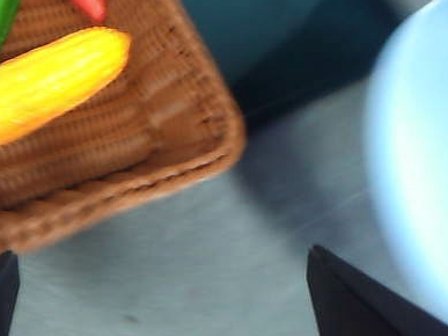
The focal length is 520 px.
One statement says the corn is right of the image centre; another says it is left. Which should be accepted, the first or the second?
the second

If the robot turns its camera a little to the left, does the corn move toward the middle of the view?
yes

